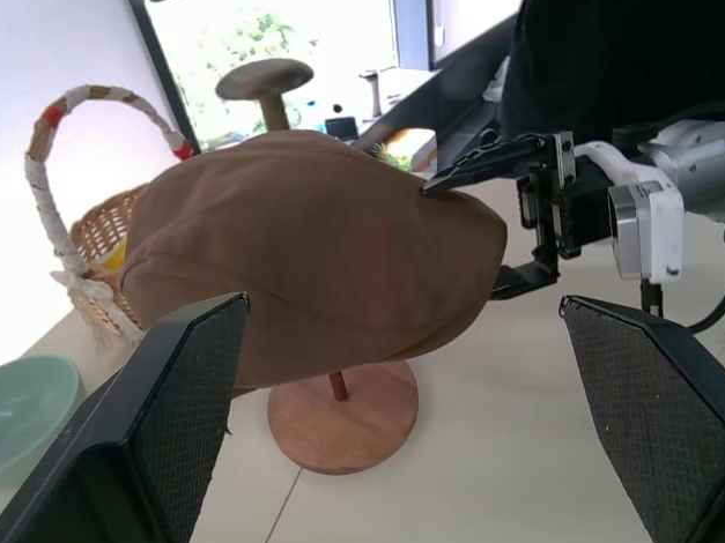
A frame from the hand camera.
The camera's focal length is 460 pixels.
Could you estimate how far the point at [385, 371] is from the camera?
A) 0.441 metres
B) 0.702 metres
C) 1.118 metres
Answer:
A
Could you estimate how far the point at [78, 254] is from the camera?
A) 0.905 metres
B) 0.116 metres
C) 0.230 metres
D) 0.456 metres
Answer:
D
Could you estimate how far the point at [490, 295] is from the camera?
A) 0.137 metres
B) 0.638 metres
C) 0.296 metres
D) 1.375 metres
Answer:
C
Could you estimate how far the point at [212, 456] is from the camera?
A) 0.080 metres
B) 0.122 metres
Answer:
A
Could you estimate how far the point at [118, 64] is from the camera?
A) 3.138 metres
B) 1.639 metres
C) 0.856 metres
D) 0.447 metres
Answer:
C
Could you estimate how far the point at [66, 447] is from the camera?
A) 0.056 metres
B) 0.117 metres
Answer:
A
